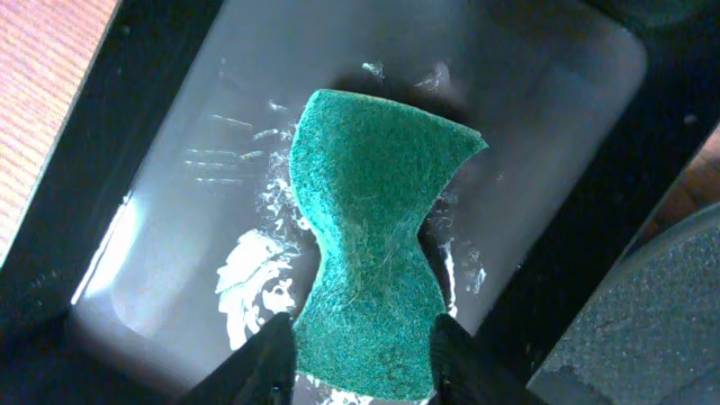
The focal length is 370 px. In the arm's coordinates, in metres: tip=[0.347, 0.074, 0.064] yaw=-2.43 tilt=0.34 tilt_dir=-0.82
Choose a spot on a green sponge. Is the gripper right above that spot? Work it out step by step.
Green sponge: pixel (378, 153)
Going straight down, the gripper lands at: (361, 281)
Gap right in the image ≈ 0.005 m
Gap up in the image ≈ 0.047 m
Image right, in the arm's axes = (cos(yaw), sin(yaw)) = (cos(-2.43), sin(-2.43)) = (-0.757, -0.653)
Image up, in the arm's axes = (-sin(yaw), cos(yaw)) = (0.653, -0.757)
Move = gap right × image right + gap up × image up = 0.005 × (-0.757, -0.653) + 0.047 × (0.653, -0.757) = (0.027, -0.039) m
Goal = tip + move = (0.347, 0.074) + (0.027, -0.039) = (0.374, 0.035) m
Length of the move = √(0.027² + (-0.039)²) = 0.047 m
Lined up (within 0.02 m)? 0.047 ≥ 0.02, so no
